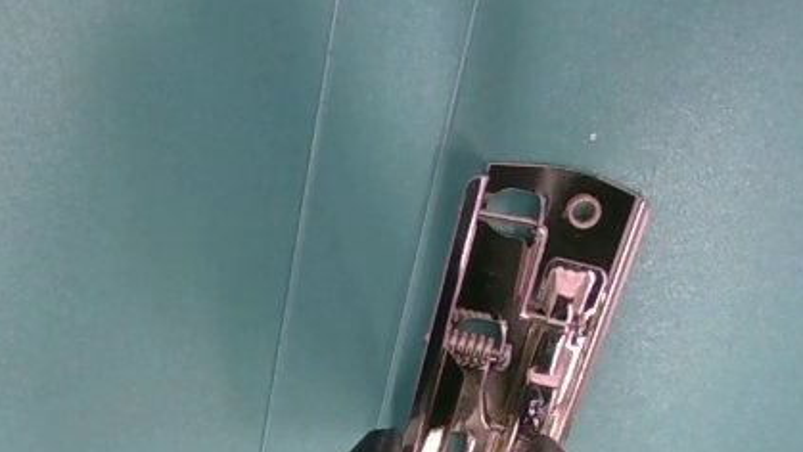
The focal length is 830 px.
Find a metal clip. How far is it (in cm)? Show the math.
Pixel: (512, 387)
Endpoints: (418, 389), (568, 426)
Size in pixels = √((568 - 418)² + (426 - 389)²) = 154 px
Real size ≈ 2.9 cm
Depth = focal length × real size / size in pixels = 830 × 2.9 / 154 = 15.6 cm
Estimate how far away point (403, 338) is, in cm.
15.0
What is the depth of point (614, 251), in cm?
14.2
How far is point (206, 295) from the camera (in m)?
0.14
